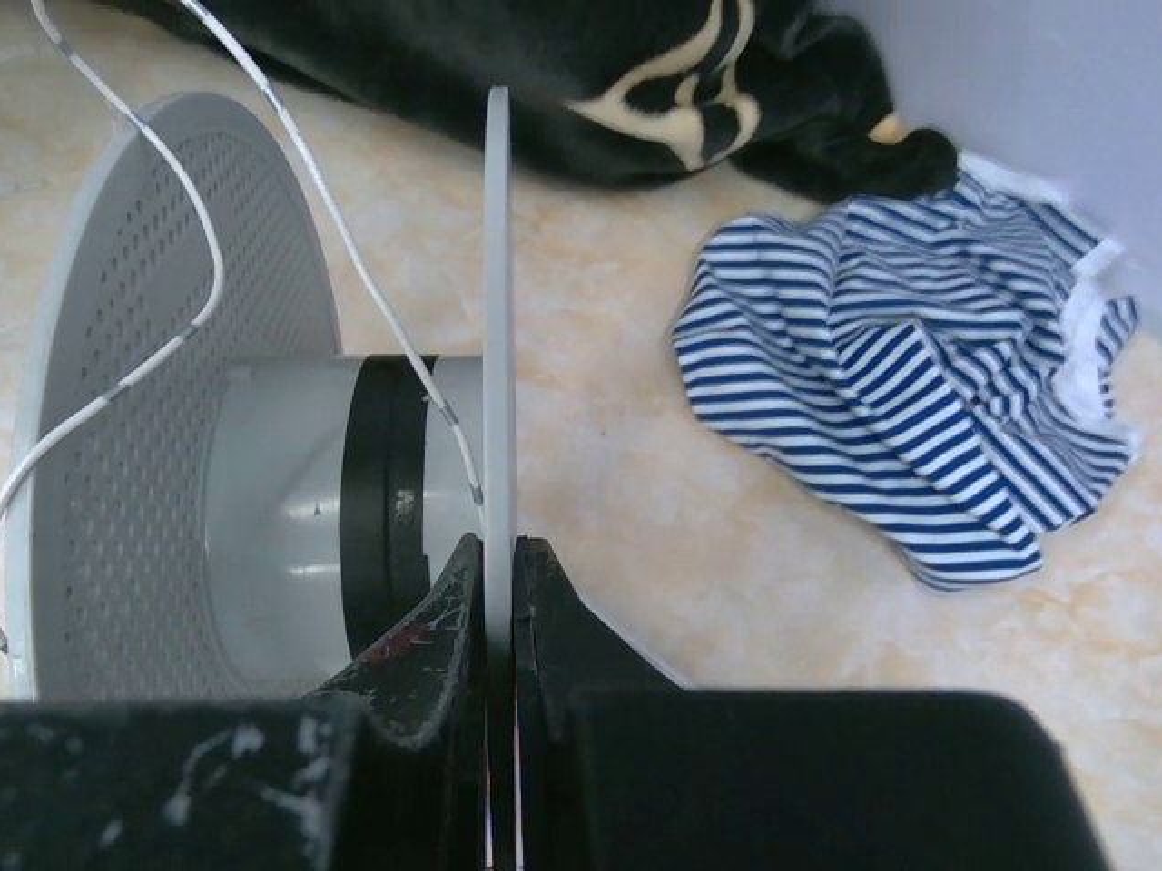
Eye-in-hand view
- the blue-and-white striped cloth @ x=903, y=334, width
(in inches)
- Around 8.7 in.
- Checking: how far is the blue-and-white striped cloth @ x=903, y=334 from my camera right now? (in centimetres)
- Around 38.8 cm.
